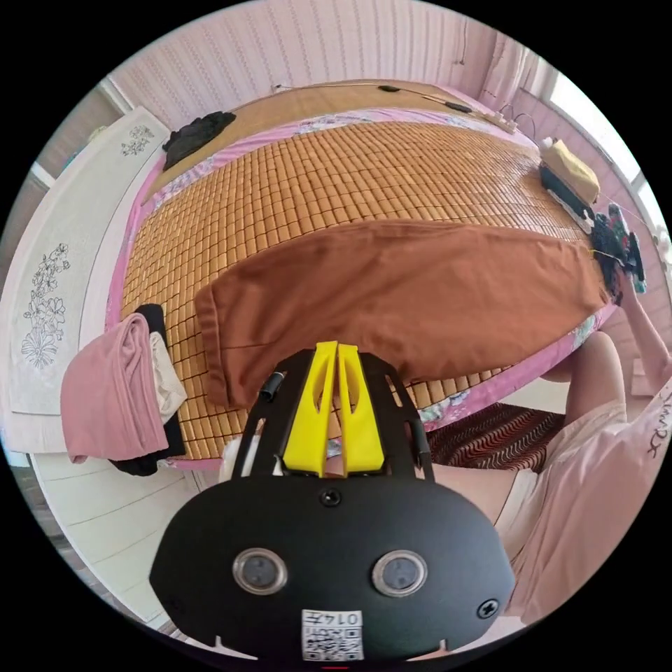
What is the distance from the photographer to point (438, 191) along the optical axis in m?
0.317

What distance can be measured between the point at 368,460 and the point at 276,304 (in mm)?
252

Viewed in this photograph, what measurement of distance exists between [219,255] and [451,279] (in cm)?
42.2

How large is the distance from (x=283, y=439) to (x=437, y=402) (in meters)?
0.255

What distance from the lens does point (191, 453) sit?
0.882 feet

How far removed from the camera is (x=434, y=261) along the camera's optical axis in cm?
25.3

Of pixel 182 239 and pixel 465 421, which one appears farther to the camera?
pixel 465 421

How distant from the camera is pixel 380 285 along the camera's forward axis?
0.847 ft

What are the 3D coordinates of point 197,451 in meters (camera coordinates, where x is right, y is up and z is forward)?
(-0.260, -0.198, 0.269)

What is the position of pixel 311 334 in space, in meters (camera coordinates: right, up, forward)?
(-0.038, 0.010, 0.259)

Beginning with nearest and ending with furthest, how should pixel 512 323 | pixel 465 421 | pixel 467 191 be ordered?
pixel 512 323 < pixel 467 191 < pixel 465 421

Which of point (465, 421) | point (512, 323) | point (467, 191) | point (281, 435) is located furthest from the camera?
point (465, 421)

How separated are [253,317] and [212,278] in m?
0.153

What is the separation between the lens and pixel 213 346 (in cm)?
27.6

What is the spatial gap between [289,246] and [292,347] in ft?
0.486

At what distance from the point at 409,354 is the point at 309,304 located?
0.150m

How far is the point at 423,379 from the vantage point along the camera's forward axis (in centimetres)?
25.0

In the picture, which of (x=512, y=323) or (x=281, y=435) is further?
(x=512, y=323)

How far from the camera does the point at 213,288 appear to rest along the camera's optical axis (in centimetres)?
28.2

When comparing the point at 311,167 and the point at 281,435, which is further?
the point at 311,167

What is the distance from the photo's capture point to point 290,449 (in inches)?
2.47

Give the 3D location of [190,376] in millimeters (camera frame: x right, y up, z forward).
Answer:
(-275, -63, 295)

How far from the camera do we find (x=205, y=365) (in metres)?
0.295
